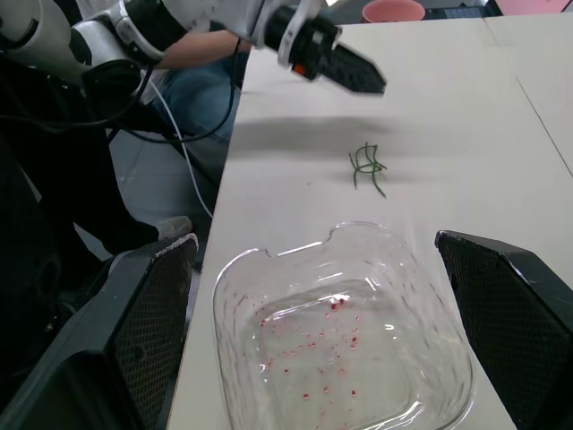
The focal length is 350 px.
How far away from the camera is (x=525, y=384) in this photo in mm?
66

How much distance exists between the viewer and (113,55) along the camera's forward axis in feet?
1.201

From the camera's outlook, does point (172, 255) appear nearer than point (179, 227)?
Yes

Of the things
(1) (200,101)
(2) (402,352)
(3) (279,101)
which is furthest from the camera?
(1) (200,101)

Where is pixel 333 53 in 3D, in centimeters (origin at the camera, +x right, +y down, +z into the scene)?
(4.7, -17.2, 36.8)

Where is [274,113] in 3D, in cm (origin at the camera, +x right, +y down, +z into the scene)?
(-2.0, -14.3, 48.6)

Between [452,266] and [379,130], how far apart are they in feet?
1.228

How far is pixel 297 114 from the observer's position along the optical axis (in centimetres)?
47.8

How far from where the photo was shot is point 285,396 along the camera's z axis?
0.274m

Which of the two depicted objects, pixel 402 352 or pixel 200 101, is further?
pixel 200 101

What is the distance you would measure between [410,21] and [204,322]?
0.583 m

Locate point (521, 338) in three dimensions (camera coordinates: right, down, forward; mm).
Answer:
(44, 23, 66)

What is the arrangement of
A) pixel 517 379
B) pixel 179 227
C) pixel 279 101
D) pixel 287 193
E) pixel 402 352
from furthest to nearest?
pixel 179 227 > pixel 279 101 > pixel 287 193 > pixel 402 352 > pixel 517 379

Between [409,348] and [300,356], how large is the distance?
0.089 metres

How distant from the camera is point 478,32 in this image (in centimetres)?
55.9

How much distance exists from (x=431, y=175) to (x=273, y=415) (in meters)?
0.291

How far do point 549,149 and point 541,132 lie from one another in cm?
2.9

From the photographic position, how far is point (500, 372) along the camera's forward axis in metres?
0.074

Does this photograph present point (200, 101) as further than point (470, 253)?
Yes

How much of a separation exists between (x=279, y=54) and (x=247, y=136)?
12.3 cm

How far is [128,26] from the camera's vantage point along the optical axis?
1.172 feet

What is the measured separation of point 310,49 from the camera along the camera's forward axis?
0.362 m

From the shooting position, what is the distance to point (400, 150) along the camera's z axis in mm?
419
